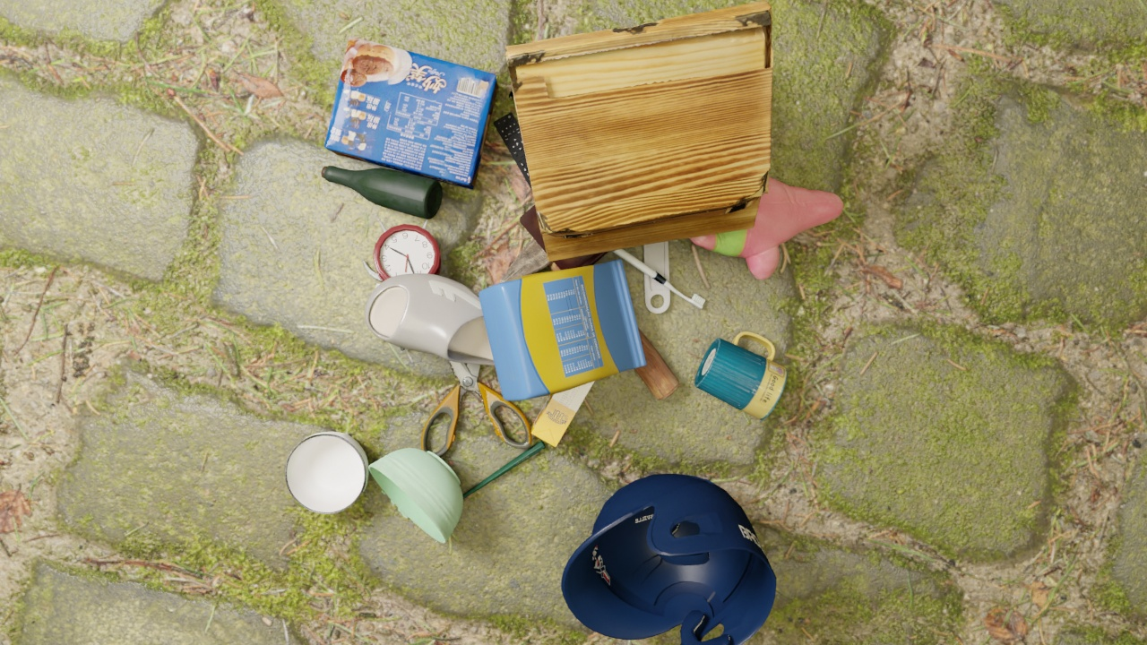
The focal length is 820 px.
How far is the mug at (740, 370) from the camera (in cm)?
117.0
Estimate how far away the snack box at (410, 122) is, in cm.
113.0
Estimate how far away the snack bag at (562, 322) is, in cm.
109.8
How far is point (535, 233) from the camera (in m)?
1.13
